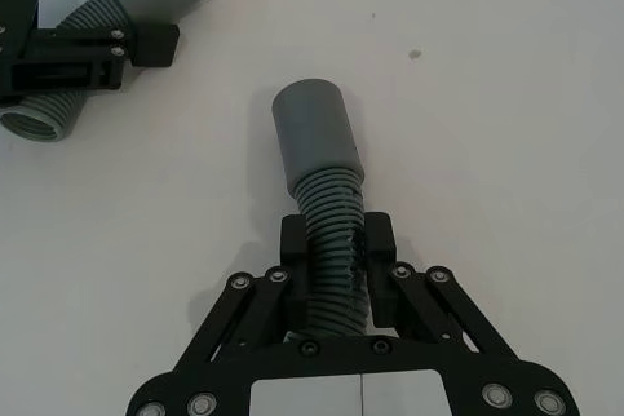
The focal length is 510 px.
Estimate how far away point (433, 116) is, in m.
0.182
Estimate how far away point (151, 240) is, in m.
0.173
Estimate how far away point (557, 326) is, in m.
0.154
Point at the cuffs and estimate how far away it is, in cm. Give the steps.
Location: (309, 125)
Edge pixels: (277, 141), (349, 125)
Size in pixels = sqrt((349 - 277)^2 + (141 - 125)^2) = 74 px
Real size ≈ 2.6 cm
Distance = focal length * real size / size in pixels = 510 * 2.6 / 74 = 17.9 cm
